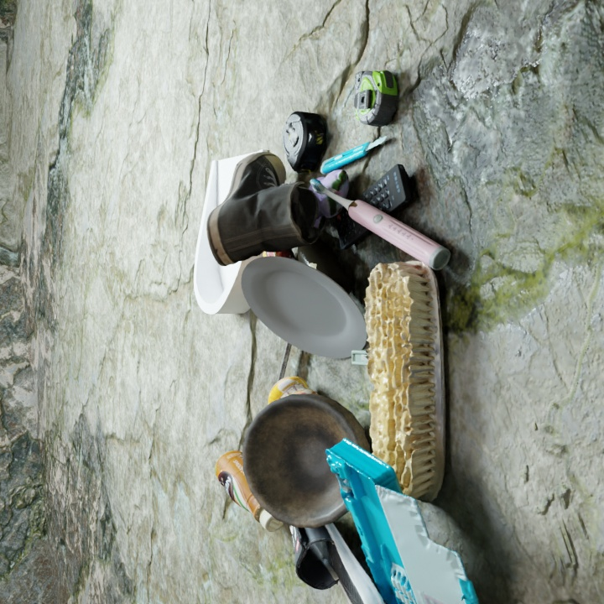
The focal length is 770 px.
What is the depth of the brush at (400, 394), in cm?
84.6
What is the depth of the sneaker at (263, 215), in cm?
99.9
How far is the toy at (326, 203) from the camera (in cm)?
99.3
